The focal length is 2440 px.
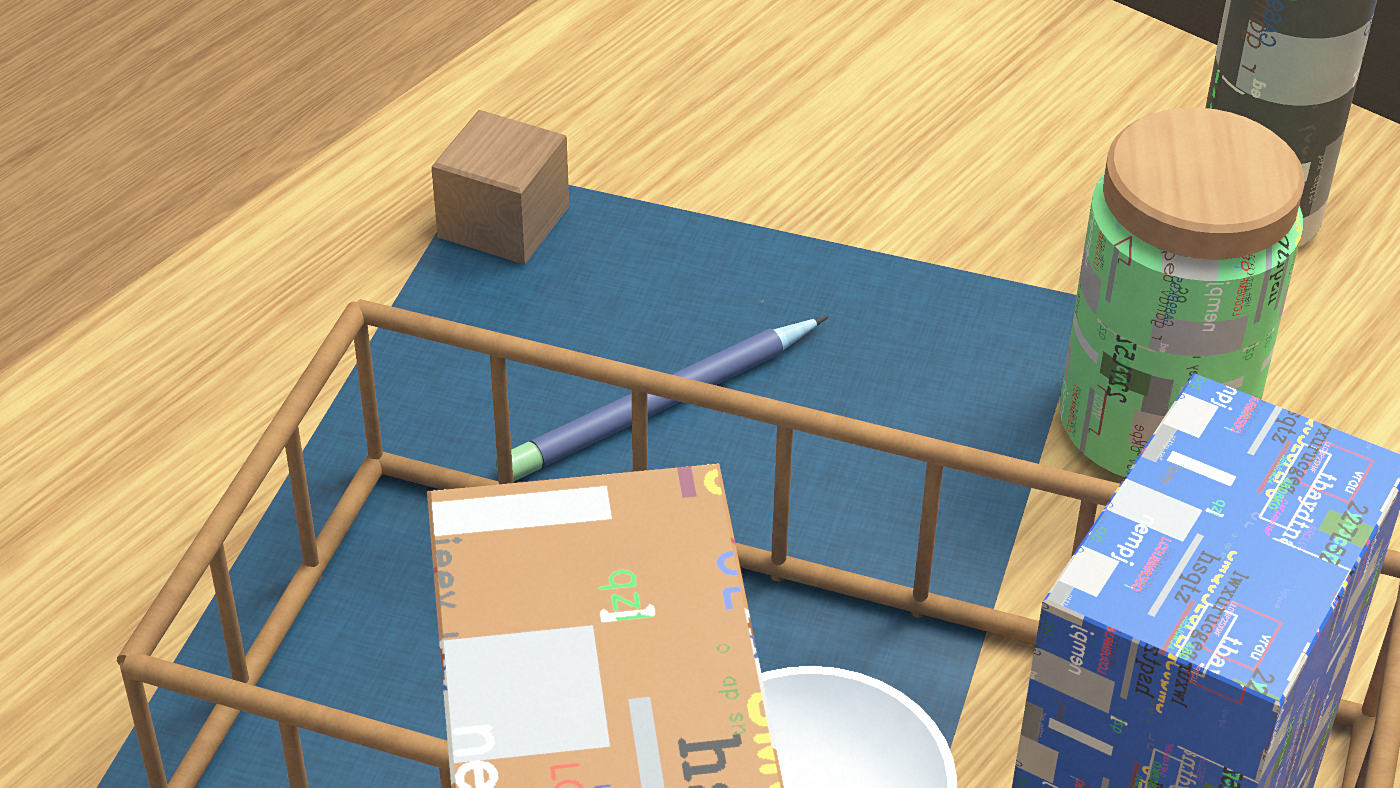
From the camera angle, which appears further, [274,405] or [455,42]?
[455,42]

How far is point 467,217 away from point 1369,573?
407mm

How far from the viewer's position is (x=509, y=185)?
0.920 meters

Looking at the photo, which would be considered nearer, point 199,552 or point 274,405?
point 199,552

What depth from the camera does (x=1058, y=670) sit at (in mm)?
629

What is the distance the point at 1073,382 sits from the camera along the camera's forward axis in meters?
0.860

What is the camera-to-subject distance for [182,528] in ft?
2.781

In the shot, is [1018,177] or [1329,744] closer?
[1329,744]

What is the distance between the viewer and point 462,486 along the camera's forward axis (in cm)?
85.2

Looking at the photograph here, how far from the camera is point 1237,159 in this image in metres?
0.803

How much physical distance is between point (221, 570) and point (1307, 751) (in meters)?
0.328

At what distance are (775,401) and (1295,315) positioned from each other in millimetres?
256

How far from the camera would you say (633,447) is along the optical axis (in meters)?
0.810

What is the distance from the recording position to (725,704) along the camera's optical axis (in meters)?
0.431

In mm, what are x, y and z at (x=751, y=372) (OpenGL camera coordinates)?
(19, 8, -905)

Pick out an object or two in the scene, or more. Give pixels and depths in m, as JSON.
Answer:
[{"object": "pen", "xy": [621, 408], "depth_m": 0.876}, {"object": "block", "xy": [501, 186], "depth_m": 0.921}]

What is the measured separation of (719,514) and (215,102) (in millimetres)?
1771

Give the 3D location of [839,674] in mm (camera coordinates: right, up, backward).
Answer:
(44, -89, -771)
